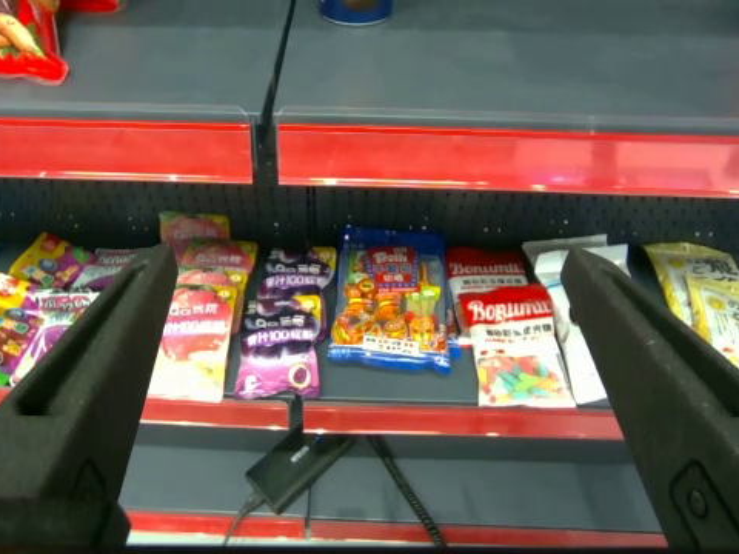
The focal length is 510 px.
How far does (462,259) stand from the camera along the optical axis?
0.802 meters

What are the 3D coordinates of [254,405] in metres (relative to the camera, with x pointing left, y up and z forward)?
(0.148, -0.164, 0.633)

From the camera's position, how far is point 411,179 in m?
0.358

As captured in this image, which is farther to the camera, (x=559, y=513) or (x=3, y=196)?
(x=559, y=513)

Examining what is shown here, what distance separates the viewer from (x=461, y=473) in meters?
0.974

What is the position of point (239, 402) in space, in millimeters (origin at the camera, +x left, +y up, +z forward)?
(168, -161, 634)

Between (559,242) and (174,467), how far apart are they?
798 millimetres

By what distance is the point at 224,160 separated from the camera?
34.9 cm

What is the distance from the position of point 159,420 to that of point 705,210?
86.2 cm

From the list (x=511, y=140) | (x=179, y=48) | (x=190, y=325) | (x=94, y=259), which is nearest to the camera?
(x=511, y=140)

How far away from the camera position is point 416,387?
664mm

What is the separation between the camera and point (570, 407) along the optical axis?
2.198ft

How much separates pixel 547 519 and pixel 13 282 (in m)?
0.981

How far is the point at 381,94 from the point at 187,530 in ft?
2.913

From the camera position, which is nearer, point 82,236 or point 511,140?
point 511,140

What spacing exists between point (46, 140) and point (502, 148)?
317mm

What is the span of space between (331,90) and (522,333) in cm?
45.0

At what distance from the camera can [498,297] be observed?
0.721 meters

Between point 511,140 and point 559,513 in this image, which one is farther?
point 559,513

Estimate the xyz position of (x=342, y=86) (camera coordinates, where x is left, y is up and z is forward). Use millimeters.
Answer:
(21, 138, 372)

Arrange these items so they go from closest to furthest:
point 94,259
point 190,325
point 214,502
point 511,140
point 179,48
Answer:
point 511,140 → point 179,48 → point 190,325 → point 94,259 → point 214,502

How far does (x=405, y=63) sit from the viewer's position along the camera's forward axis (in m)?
0.401

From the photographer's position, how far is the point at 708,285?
788mm
